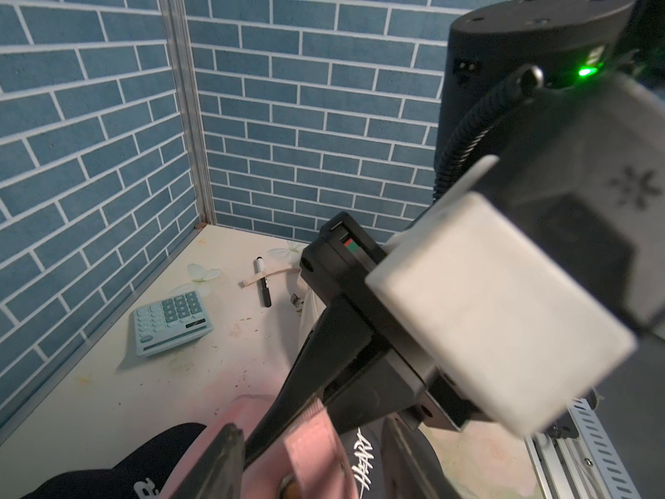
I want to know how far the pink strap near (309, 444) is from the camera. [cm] 9.0
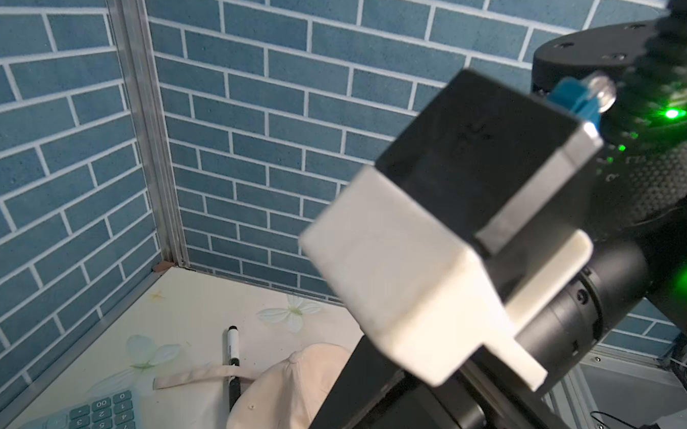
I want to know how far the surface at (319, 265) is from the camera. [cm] 6.7
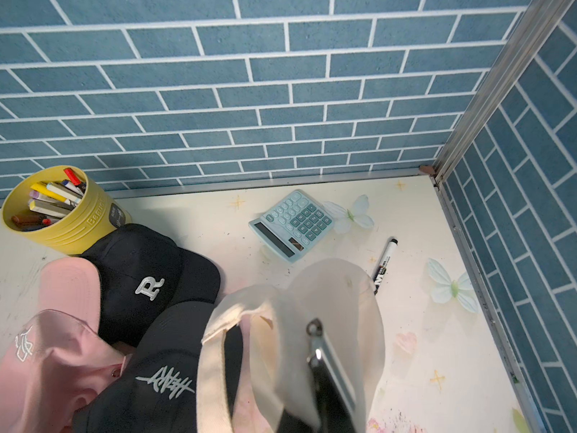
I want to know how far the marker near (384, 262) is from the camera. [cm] 46.9
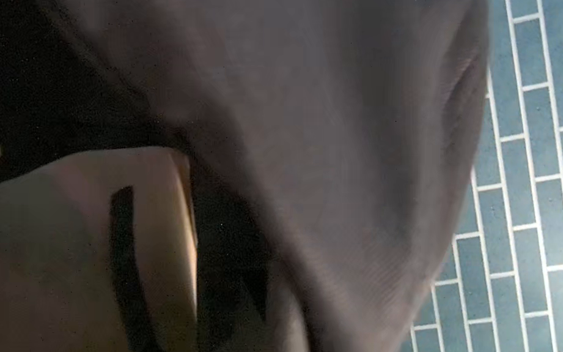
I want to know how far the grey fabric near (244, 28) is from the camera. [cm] 6.7
